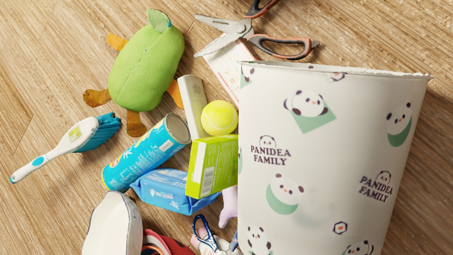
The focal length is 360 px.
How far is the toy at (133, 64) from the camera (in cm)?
72.3
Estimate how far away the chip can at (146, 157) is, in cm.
73.5
